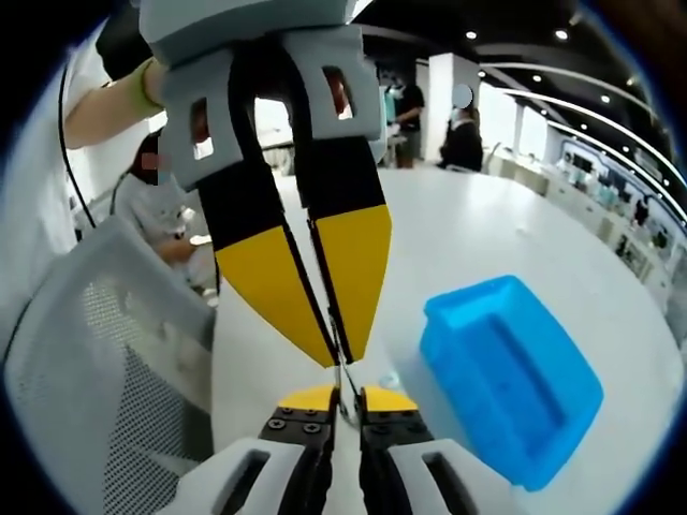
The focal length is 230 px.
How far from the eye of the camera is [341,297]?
0.215 ft

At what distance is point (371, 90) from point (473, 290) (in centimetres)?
17.9

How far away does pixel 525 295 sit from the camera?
17.4 cm

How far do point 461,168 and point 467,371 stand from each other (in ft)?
6.089

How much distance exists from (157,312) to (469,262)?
0.393 meters

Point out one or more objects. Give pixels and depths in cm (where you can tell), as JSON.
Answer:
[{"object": "tweezers", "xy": [338, 378]}, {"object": "container", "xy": [472, 322], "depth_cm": 20.8}]

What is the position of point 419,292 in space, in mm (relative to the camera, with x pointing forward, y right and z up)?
(253, 85, -20)

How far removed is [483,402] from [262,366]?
17.7cm

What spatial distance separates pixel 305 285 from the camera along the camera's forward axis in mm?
64

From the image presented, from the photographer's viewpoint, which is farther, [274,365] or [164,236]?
[164,236]

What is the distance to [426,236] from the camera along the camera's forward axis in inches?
13.90

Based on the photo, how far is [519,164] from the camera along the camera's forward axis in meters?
2.079

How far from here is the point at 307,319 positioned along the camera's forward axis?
65 mm

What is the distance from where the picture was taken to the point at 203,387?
165mm

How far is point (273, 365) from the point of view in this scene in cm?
18.1

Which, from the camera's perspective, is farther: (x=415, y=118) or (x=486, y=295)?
(x=415, y=118)

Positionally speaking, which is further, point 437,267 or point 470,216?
point 470,216

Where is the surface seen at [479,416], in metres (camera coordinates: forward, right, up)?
(0.115, 0.093, -0.098)
